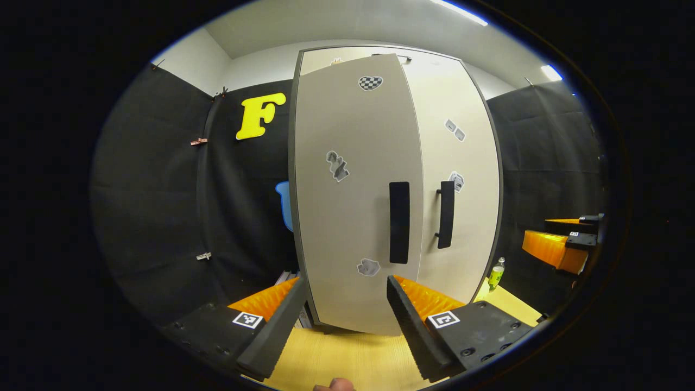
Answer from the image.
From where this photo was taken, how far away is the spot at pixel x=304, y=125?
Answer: About 14 inches.
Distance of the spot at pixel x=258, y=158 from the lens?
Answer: Estimated at 33 inches.
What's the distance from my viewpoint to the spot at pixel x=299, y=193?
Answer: It's 15 inches away.
